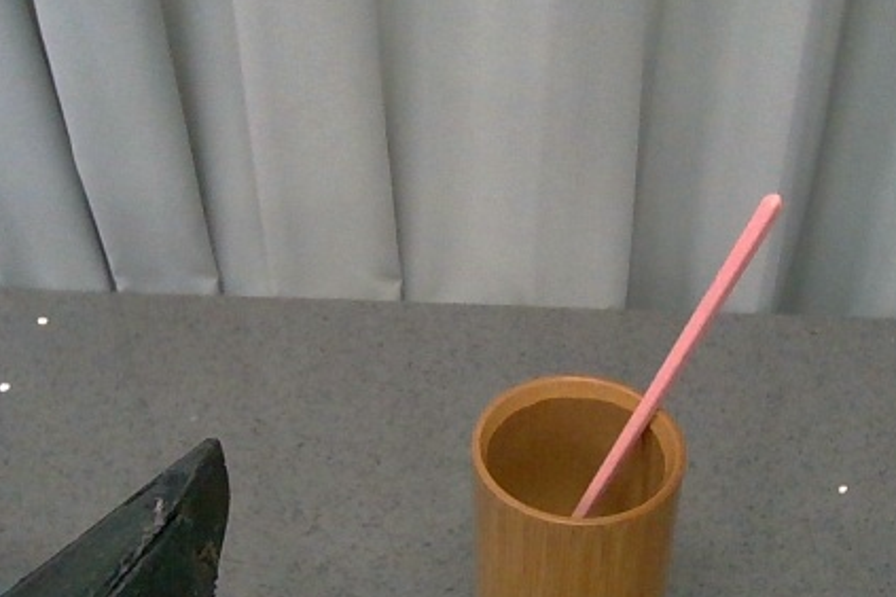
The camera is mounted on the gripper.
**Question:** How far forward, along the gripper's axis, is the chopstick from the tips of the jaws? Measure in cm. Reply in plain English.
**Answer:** 18.9 centimeters in the pointing direction.

